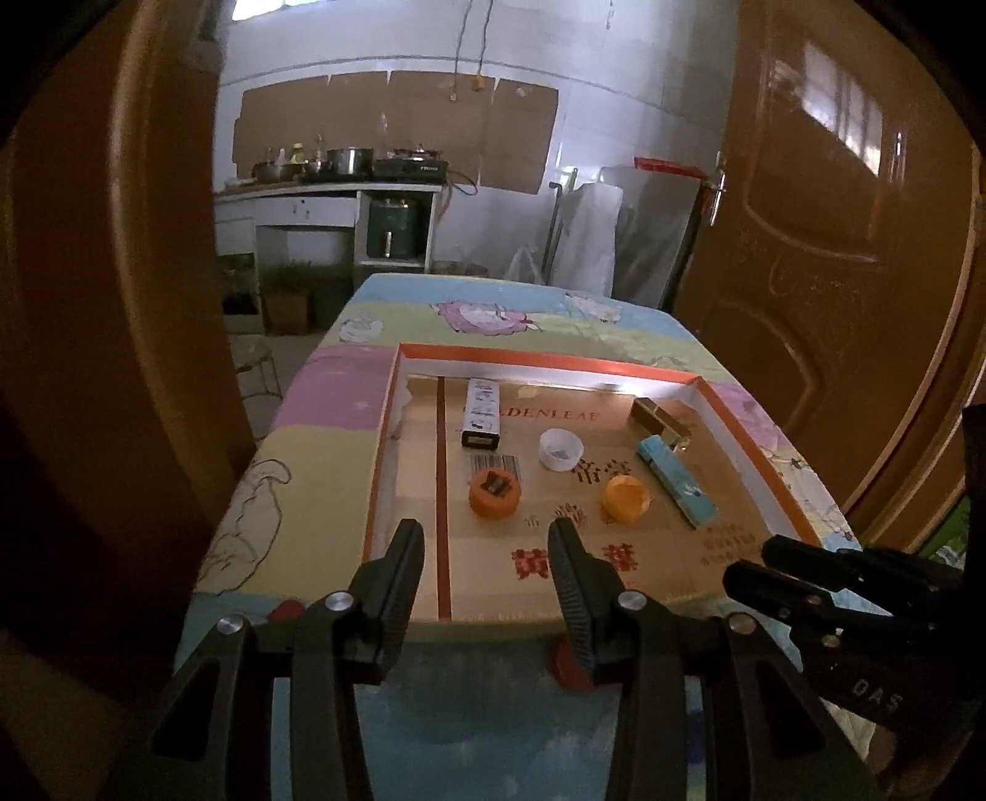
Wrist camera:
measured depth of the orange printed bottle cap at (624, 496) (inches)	9.0
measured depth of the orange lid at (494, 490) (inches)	8.5
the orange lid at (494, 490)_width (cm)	3.0
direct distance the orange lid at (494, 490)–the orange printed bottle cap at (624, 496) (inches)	3.3
